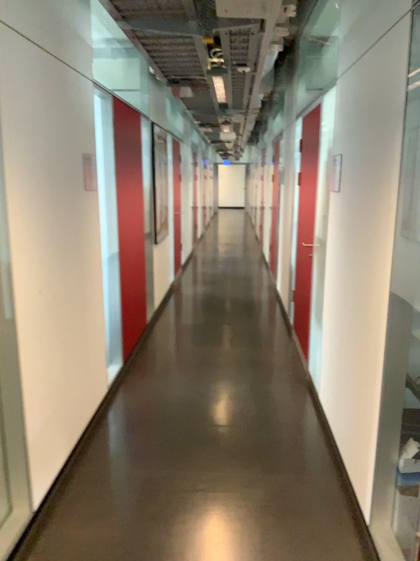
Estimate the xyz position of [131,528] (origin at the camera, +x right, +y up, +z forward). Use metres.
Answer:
(-0.36, -1.16, 2.15)

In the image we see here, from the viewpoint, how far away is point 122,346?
3883mm

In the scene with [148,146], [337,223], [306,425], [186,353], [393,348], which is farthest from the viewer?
[148,146]

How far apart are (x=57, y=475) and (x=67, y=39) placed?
7.44ft

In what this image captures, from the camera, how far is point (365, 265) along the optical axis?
215 cm

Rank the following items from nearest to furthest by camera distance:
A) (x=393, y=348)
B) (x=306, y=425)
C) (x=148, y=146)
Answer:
(x=393, y=348) < (x=306, y=425) < (x=148, y=146)

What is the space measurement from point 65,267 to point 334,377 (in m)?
1.61

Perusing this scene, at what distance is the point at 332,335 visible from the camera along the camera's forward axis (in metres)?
2.74

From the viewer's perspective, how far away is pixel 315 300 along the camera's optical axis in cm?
368

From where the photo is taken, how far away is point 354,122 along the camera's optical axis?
7.82ft

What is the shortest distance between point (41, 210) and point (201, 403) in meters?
1.82

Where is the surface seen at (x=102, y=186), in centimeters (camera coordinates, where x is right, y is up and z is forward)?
(-77, 63, 337)

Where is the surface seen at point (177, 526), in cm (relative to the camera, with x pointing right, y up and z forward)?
(-15, -116, 216)

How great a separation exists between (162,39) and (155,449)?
7.55 feet

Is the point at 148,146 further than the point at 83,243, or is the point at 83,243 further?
the point at 148,146

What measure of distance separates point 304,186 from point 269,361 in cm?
153

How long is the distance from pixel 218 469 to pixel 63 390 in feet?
3.12

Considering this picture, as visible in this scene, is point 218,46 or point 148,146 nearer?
point 218,46

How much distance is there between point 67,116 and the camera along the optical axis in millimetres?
2484

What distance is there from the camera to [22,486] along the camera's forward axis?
2059 mm

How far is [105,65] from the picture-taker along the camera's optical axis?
10.4 ft

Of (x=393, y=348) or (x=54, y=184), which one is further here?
(x=54, y=184)

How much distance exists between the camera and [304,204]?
368 cm
